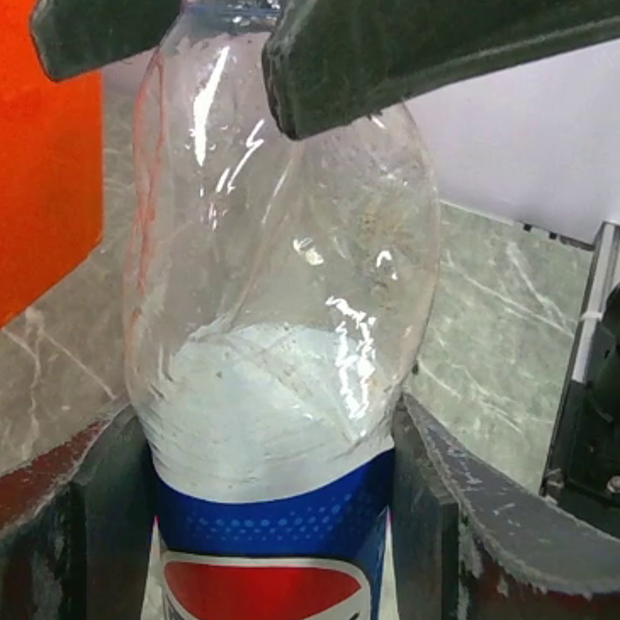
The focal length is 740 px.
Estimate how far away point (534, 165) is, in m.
0.81
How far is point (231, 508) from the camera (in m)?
0.12
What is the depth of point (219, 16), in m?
0.10
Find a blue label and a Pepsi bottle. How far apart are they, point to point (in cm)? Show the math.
Blue label: at (270, 563), depth ≈ 12.4 cm
Pepsi bottle: at (281, 269), depth ≈ 10.9 cm
Difference across the image ≈ 4.9 cm
Depth difference = 12.4 - 10.9 = 1.5 cm
Straight-line distance = sqrt(difference across the image^2 + depth difference^2) = sqrt(4.9^2 + 1.5^2) = 5.1 cm
